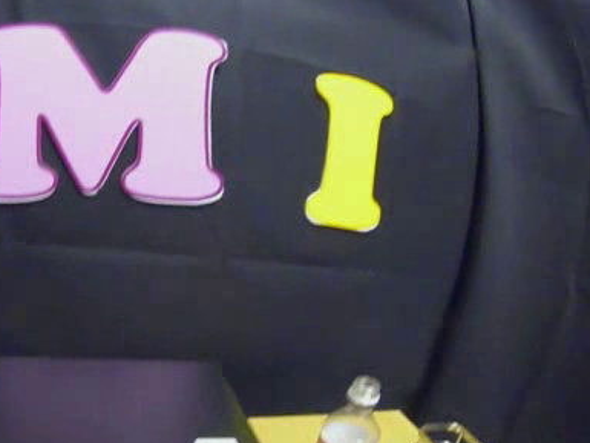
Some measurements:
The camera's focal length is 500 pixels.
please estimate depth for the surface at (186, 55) Roughly 0.684 meters.
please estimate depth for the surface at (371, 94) Roughly 0.833 meters.
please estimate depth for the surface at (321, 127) Roughly 0.799 meters.
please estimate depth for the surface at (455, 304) Roughly 1.001 meters.
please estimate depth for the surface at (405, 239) Roughly 0.914 meters.
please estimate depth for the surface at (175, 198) Roughly 0.703 meters.
